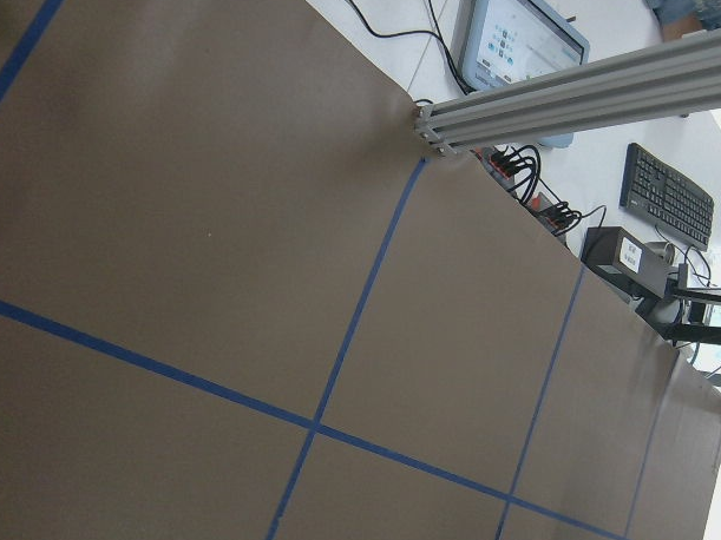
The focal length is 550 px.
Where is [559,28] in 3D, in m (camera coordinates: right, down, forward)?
(0.357, -0.432, 0.984)

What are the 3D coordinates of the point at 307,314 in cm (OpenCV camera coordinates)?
(-5.8, 4.8, 59.8)

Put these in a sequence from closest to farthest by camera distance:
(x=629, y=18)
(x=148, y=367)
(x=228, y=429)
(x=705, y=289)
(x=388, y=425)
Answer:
1. (x=148, y=367)
2. (x=228, y=429)
3. (x=388, y=425)
4. (x=705, y=289)
5. (x=629, y=18)

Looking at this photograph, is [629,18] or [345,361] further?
[629,18]

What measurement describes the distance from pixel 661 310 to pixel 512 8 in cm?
74.8

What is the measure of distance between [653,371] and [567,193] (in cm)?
39.9

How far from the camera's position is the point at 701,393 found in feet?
4.033

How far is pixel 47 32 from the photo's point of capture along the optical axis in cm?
44.1

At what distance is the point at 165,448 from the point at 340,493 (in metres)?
0.222

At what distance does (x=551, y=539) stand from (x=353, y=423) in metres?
0.493

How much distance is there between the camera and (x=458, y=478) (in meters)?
0.758

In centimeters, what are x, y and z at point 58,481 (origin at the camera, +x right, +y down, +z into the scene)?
(-25.5, 17.9, 45.9)

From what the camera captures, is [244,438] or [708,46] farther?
[244,438]

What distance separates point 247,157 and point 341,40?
7.04 inches

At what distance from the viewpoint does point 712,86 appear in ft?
1.453

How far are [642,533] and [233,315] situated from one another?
1.011m

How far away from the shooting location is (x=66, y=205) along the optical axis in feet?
1.490

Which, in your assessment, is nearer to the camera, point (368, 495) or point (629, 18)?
point (368, 495)

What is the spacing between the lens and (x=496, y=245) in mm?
780

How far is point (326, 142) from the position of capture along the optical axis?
602 mm

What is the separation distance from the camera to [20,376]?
440 mm

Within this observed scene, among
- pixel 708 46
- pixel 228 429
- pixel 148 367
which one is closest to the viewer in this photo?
pixel 708 46

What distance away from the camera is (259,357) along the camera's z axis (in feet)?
1.856
